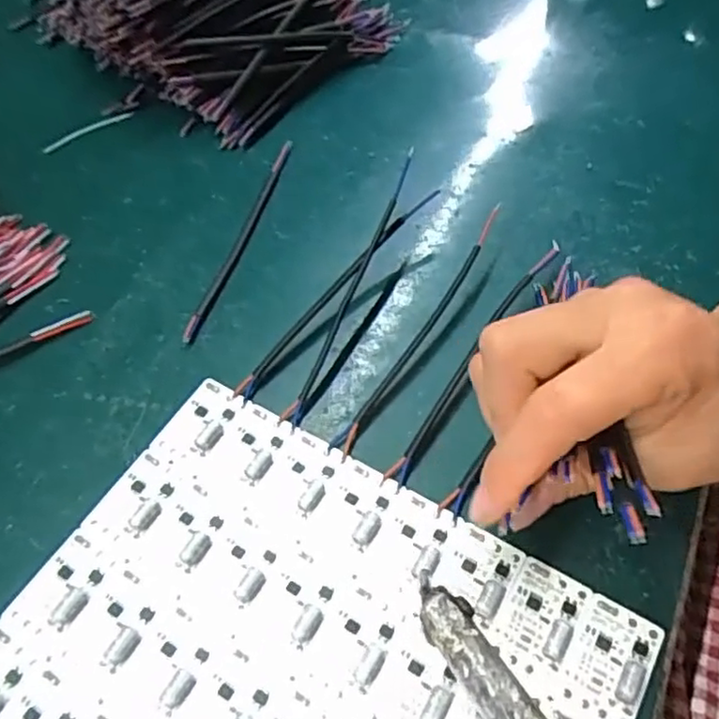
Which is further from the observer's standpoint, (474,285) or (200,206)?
(200,206)

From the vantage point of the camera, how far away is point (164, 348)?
30.1 cm

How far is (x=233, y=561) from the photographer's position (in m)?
0.245

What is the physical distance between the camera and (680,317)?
0.646ft

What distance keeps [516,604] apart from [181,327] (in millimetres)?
187

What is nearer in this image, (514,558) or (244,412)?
(514,558)

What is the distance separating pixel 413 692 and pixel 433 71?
1.142ft

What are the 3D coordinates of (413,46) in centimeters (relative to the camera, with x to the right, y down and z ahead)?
(3.4, -20.0, 42.0)

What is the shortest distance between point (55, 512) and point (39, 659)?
54mm

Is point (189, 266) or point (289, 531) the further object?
point (189, 266)

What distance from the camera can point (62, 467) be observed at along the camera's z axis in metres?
0.269

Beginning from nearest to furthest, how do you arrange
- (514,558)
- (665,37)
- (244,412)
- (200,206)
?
(514,558), (244,412), (200,206), (665,37)

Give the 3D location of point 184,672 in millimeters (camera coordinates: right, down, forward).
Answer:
(-60, 107, 224)

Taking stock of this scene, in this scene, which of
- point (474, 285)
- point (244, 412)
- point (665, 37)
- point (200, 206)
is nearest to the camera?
point (244, 412)

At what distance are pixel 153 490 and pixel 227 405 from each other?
0.046 metres

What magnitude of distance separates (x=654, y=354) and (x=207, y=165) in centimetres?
26.5

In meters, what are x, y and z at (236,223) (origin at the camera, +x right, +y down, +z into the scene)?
(-0.064, -0.070, 0.341)

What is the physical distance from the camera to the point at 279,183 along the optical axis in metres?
0.355

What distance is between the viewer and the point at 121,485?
0.264 metres

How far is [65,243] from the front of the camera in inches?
13.26

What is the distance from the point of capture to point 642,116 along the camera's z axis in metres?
0.373

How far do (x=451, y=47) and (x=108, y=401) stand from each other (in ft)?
1.003

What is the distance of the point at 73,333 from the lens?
306mm
